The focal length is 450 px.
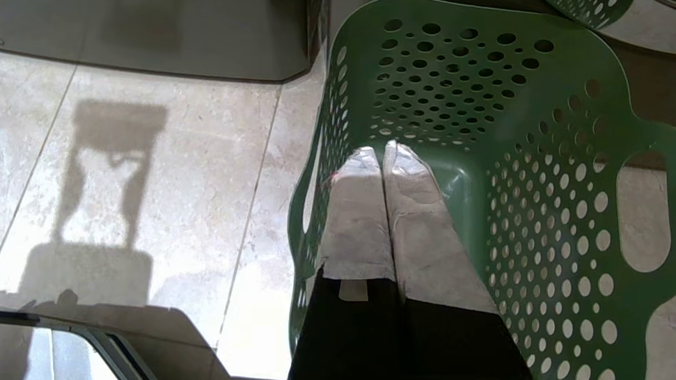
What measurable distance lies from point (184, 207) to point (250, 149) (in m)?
0.130

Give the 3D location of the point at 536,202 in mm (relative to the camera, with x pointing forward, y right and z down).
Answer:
(540, 240, 15)

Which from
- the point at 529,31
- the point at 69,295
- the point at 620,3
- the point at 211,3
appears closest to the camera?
the point at 620,3

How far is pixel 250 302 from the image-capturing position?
0.631m

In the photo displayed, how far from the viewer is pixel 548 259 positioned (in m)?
0.500

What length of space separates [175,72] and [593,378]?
2.207ft

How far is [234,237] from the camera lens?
2.154 feet

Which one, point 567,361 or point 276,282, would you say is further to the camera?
point 276,282

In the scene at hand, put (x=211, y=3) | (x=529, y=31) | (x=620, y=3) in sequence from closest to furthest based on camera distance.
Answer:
(x=620, y=3), (x=529, y=31), (x=211, y=3)

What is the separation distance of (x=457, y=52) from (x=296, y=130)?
297mm

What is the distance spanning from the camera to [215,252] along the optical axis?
650 mm

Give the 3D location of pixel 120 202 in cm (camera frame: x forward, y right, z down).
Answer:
(66.7, -32.0, 1.8)

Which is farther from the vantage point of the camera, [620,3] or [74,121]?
[74,121]

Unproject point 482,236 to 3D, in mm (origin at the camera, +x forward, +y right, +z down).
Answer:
(657, 211, 67)

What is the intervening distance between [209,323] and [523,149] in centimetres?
47.9

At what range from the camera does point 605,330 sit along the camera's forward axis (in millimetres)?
401

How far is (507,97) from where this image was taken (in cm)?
54.7

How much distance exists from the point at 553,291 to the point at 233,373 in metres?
0.413

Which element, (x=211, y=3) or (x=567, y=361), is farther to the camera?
(x=211, y=3)

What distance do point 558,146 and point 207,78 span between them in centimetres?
52.7

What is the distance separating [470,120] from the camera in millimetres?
614

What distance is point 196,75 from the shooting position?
2.362 feet

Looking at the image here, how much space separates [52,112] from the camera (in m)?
0.703
